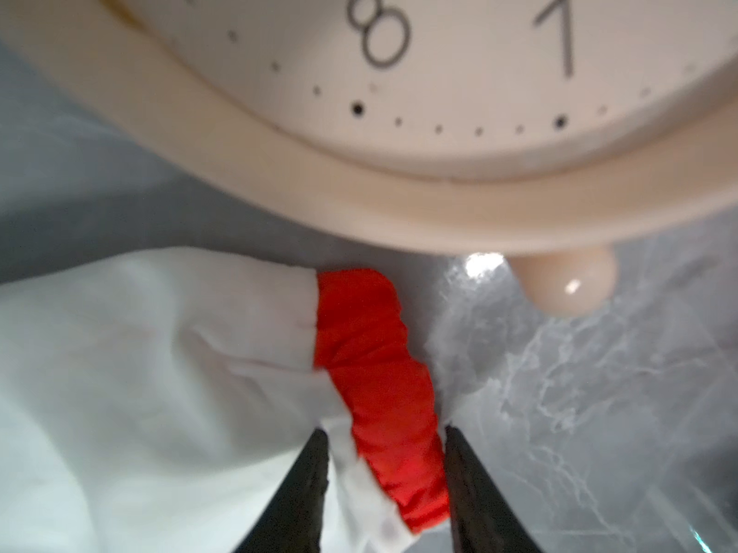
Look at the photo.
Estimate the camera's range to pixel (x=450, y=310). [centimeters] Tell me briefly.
Approximately 8.6 cm.

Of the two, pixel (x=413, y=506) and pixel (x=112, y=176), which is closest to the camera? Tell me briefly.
Pretty sure it's pixel (x=112, y=176).

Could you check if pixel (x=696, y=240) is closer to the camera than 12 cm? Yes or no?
yes

